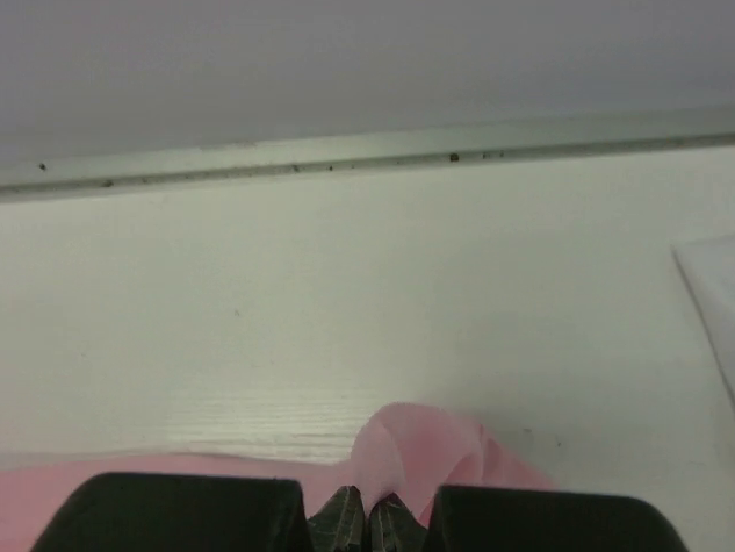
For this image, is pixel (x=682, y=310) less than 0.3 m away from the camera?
Yes.
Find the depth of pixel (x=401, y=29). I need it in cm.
Approx. 25.7 cm.
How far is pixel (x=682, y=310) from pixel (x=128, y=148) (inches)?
Approx. 13.4 in.
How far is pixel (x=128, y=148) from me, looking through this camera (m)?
Approx. 0.290 m.
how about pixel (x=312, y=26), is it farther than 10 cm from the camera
Yes.
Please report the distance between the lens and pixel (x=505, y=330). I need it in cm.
Approx. 24.6 cm.
